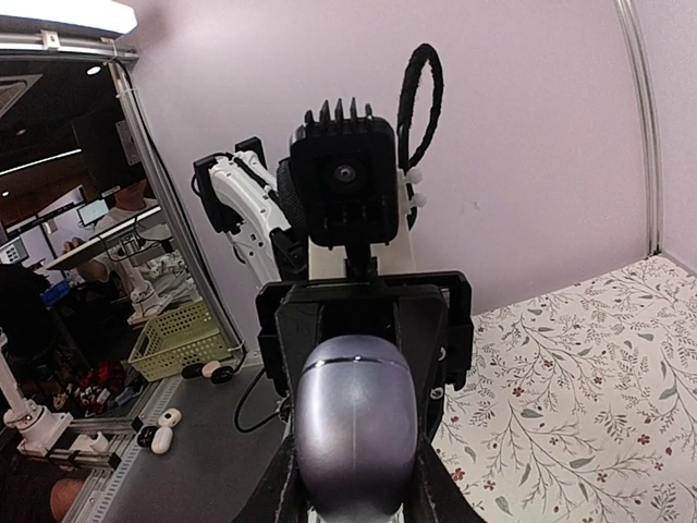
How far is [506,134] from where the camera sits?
2.077 ft

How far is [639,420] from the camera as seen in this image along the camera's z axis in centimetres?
35.3

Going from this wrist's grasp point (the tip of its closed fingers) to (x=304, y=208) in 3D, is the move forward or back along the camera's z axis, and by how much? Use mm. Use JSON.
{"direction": "forward", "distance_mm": 39}

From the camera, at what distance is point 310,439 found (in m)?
0.067

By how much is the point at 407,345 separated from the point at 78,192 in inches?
193.06

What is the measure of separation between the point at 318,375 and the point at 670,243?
0.918m

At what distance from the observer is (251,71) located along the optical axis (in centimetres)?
61.6

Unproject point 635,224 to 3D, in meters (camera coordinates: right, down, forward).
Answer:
(0.657, -0.079, 0.676)

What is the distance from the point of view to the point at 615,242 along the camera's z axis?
696 millimetres

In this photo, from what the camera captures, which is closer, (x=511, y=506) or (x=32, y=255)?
(x=511, y=506)

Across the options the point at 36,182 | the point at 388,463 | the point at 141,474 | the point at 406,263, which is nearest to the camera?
the point at 388,463

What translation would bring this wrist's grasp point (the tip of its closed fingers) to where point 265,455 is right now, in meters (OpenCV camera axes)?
(-0.137, 0.265, 0.439)

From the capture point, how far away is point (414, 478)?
0.074 meters

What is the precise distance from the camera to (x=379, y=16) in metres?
0.566

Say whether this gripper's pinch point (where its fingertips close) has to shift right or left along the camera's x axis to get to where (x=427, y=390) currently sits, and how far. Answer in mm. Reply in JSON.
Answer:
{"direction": "right", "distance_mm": 25}

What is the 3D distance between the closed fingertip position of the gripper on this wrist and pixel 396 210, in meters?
0.083

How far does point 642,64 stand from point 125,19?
1.009m

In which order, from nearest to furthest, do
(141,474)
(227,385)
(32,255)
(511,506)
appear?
(511,506)
(141,474)
(227,385)
(32,255)

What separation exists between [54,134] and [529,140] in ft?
15.921

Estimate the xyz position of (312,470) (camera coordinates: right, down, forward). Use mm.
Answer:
(-7, 42, 66)

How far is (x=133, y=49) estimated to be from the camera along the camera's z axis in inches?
23.37

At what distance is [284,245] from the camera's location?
0.313 metres

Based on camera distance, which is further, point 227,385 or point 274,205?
point 227,385

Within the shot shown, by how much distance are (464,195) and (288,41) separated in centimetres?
44.1

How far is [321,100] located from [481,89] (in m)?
0.296

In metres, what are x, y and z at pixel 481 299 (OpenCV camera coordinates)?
(0.287, 0.086, 0.768)
